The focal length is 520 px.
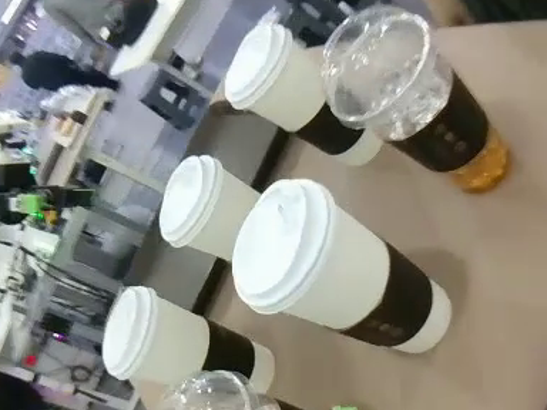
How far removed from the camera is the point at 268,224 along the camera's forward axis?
1.072ft

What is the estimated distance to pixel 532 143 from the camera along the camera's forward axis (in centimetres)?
39.1

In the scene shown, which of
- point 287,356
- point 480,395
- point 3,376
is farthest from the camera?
point 3,376

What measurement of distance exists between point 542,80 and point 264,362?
0.385m

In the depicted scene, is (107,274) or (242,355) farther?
(107,274)

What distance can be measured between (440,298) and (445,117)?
0.447 ft

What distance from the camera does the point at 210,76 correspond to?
387.0 centimetres

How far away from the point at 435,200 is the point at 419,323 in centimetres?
13.4

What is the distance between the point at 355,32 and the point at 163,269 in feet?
1.915

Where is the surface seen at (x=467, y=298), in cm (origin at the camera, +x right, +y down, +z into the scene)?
(15.2, 6.9, 37.8)

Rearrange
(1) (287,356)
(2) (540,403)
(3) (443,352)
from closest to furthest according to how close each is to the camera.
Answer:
(2) (540,403) → (3) (443,352) → (1) (287,356)

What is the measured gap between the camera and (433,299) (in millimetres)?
372

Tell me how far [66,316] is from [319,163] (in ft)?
6.969

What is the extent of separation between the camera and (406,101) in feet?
1.075

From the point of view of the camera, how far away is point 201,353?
1.517 feet

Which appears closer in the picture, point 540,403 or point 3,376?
point 540,403

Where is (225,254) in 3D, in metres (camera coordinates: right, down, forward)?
(-0.044, 0.045, 0.478)

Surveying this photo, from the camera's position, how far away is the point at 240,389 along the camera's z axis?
30.9 centimetres

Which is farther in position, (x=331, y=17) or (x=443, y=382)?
(x=331, y=17)

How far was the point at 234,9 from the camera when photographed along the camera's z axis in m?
4.227

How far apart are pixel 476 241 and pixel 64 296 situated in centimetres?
264.5

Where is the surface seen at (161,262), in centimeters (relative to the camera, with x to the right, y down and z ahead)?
(-18.6, 9.5, 84.5)

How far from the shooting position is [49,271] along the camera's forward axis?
2229 millimetres
